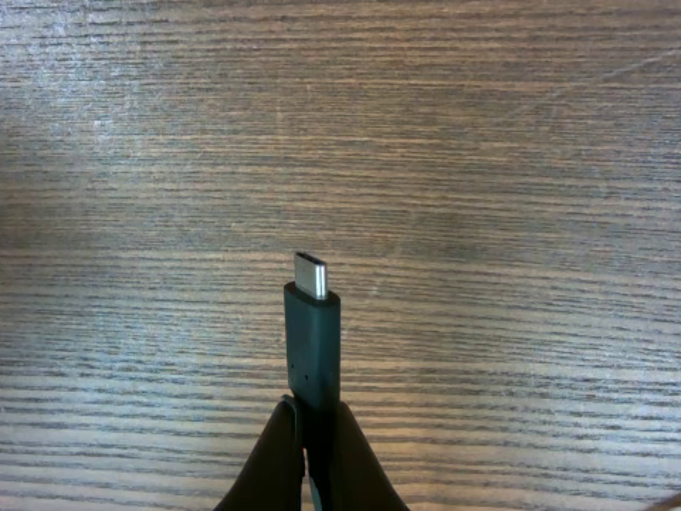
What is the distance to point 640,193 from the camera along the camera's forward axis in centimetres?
12.0

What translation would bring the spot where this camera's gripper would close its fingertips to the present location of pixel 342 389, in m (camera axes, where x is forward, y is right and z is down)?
(0.051, 0.006, 0.008)

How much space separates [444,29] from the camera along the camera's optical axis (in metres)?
0.111

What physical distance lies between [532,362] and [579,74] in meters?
0.079

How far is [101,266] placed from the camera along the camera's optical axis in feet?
0.450

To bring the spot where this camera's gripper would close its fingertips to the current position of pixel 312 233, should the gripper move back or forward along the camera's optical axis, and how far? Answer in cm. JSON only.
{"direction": "forward", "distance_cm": 3.4}

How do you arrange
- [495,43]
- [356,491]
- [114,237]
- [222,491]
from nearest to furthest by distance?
1. [356,491]
2. [495,43]
3. [114,237]
4. [222,491]

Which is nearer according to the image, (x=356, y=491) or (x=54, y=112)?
(x=356, y=491)

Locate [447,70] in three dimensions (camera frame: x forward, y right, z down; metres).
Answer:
(0.113, 0.026, -0.045)

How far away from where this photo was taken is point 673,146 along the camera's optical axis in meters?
0.116

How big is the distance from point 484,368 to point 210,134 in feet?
0.340

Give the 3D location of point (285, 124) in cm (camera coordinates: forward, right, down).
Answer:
(12.0, -1.4, -3.4)

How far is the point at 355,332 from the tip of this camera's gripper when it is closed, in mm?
46

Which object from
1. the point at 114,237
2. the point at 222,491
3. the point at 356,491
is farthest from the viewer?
the point at 222,491

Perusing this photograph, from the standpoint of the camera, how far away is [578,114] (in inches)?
4.52

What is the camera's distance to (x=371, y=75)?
0.115 m

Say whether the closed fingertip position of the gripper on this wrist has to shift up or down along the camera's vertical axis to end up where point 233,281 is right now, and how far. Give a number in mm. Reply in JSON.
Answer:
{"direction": "up", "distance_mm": 27}

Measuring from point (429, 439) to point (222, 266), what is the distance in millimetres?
86

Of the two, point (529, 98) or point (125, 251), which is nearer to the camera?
point (529, 98)

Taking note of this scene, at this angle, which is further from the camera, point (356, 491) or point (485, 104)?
point (485, 104)

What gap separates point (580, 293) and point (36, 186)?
0.521ft

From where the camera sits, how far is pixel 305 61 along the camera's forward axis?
11.5 centimetres

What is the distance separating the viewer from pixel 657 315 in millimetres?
130

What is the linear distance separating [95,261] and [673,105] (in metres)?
0.160

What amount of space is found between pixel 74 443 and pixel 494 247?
15.9cm

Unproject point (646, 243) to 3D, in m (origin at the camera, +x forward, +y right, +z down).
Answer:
(0.124, 0.080, -0.003)

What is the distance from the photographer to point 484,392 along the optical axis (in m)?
0.142
